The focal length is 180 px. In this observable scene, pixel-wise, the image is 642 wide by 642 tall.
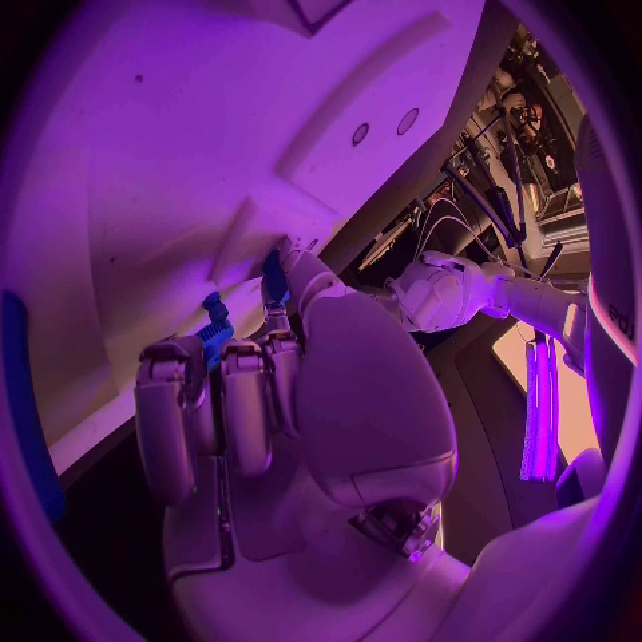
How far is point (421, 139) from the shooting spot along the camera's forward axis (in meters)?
0.136

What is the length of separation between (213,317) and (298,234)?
3.15 inches

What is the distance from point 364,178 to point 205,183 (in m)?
0.128

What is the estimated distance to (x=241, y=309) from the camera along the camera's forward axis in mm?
187

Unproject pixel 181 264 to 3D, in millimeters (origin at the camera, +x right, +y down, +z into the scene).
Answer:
(-64, -22, 71)

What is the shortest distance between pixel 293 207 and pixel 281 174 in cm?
2.8

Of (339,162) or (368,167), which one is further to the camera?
(368,167)

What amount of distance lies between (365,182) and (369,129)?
0.067m

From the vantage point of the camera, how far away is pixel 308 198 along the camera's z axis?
110mm

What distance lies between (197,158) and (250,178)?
0.090ft

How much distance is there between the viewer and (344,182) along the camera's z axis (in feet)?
0.378

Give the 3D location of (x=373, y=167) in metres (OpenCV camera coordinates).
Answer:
(0.048, -0.102, 0.125)

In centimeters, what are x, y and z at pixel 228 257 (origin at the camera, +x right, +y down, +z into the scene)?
(-4.9, -2.8, 9.1)

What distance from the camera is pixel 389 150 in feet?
0.378

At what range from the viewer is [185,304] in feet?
0.316

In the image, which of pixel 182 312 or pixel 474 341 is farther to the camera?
pixel 474 341

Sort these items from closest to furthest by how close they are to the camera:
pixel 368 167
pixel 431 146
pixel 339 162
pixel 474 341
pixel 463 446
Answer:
1. pixel 339 162
2. pixel 368 167
3. pixel 431 146
4. pixel 463 446
5. pixel 474 341

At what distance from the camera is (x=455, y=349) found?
7.518 ft

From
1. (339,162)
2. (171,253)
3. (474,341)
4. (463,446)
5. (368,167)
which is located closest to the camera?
(171,253)

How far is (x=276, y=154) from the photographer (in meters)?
0.065

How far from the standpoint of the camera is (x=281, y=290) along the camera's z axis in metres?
0.120

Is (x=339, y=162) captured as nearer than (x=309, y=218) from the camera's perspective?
Yes

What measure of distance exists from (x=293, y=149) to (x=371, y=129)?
0.050 meters
